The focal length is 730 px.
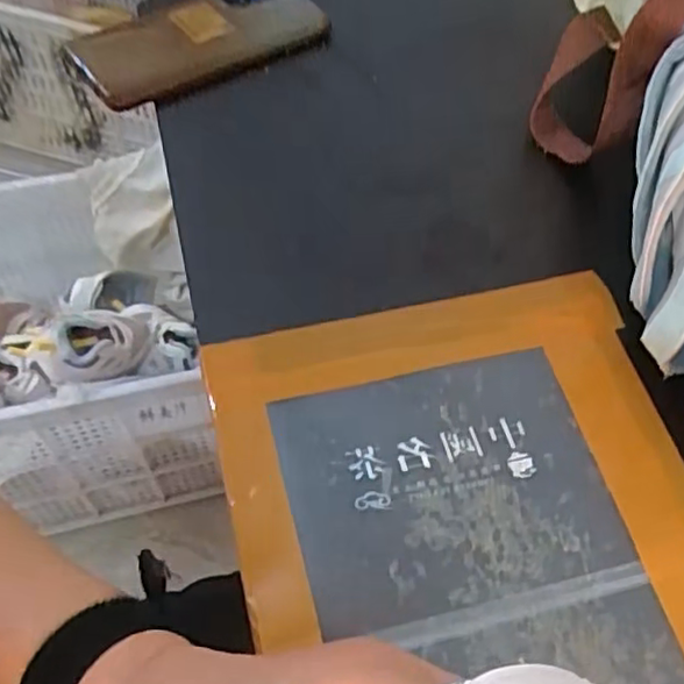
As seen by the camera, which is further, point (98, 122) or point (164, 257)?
point (98, 122)

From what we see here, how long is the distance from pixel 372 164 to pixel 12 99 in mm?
1263

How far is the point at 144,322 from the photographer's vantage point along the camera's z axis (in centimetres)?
104.3

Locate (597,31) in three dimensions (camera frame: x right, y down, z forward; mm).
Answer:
(161, -193, 465)

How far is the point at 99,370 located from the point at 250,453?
0.695 m

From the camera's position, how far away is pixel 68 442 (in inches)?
37.14

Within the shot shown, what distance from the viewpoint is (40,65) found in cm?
141.3

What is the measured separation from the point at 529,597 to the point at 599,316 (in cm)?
16.6

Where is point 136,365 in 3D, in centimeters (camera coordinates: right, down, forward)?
(-27.4, 3.5, 101.9)

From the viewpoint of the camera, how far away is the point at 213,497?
1089 mm

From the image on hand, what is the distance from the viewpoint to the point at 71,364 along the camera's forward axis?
0.968 meters

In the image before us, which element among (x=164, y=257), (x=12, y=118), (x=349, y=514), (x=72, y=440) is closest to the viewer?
(x=349, y=514)

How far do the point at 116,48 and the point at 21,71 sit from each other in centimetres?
106.1

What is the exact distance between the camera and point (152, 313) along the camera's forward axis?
3.553 feet

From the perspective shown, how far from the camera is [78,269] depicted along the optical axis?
3.790 ft

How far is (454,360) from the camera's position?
1.213 feet

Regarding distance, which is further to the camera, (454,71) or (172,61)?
(454,71)

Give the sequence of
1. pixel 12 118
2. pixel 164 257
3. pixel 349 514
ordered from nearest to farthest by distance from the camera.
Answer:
pixel 349 514 < pixel 164 257 < pixel 12 118

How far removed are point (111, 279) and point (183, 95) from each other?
0.687 metres

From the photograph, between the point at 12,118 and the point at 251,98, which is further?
the point at 12,118

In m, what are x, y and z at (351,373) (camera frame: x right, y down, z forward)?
(0.006, 0.017, 0.368)

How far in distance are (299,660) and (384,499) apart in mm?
108

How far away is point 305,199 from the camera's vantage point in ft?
1.547
